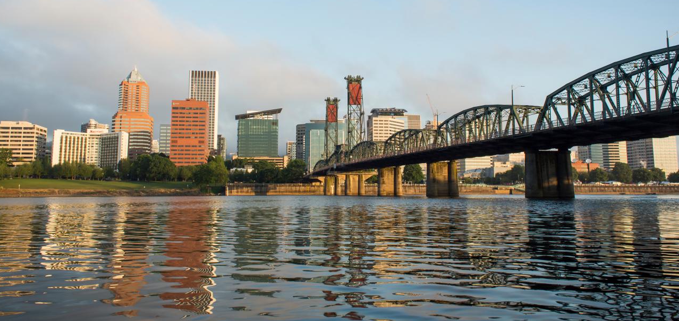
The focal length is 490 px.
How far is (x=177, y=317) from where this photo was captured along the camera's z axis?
302 inches

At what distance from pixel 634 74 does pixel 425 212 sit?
173 ft

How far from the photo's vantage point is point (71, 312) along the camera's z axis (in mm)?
7997

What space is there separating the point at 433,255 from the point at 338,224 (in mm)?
16613

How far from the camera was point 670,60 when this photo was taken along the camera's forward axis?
69931 mm

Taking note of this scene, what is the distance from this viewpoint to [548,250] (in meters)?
17.2

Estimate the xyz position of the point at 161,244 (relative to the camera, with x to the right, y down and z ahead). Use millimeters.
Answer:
(-7106, 3370, 19527)

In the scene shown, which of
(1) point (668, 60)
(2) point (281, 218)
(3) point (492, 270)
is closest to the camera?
(3) point (492, 270)

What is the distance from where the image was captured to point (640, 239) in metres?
20.6

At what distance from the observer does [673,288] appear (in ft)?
32.7

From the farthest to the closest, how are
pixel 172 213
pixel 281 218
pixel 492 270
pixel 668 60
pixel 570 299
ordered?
pixel 668 60 > pixel 172 213 > pixel 281 218 > pixel 492 270 > pixel 570 299

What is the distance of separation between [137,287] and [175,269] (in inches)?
99.7

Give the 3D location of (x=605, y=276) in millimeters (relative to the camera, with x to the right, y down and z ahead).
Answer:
(6382, 2783, 11585)

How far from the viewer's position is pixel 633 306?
8417mm

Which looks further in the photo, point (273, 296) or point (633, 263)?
point (633, 263)

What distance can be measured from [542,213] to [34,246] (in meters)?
39.4

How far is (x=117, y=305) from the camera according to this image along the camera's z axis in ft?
28.1

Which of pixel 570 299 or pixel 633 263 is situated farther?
pixel 633 263

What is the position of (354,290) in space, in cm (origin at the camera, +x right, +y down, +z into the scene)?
(31, 268, 1003)

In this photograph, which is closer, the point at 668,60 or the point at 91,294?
the point at 91,294

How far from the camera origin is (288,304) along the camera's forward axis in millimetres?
8655

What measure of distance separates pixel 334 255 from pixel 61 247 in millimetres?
10700

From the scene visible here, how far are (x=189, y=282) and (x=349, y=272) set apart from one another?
3858 mm
